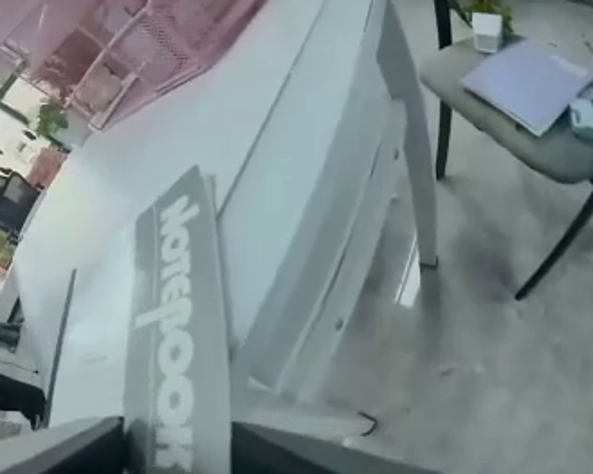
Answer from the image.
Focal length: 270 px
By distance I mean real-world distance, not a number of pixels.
| measured distance pixel <9, 208> to pixel <17, 298> | 1.94 meters |
| pixel <4, 91> camera depth | 2.42 meters |
| how much farther pixel <6, 285> is than pixel <9, 208> | 0.64 meters |
| estimated depth of pixel <17, 298> | 2.54 meters |
| 3D distance between pixel <4, 91> and pixel <6, 285> | 3.15 meters |
| depth of pixel <49, 175> | 2.44 meters |
